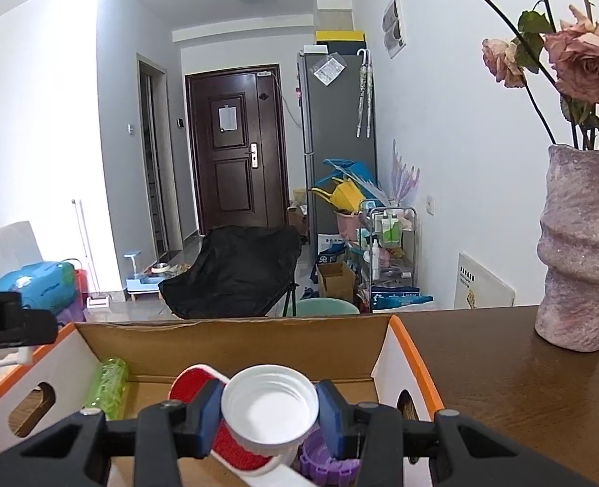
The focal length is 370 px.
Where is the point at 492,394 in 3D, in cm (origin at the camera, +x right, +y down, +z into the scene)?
(18.9, 13.7, 30.4)

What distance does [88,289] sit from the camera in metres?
2.57

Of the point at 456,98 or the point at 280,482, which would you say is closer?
the point at 280,482

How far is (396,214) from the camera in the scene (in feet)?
6.08

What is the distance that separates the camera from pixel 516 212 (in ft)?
3.14

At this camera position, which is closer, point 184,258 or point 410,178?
point 410,178

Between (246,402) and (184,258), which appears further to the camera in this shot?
(184,258)

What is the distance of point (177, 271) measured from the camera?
9.783 feet

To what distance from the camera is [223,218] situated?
470.6cm

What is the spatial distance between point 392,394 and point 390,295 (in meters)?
1.58

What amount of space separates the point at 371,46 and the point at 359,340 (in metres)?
2.82

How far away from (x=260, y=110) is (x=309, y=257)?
222.5 cm

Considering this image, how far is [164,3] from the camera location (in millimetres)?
3046

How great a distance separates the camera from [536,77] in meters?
0.76

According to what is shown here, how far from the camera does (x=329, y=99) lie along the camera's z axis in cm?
276.2

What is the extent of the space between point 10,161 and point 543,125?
3.32m

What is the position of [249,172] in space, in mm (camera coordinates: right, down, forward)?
(-613, -898, 4577)
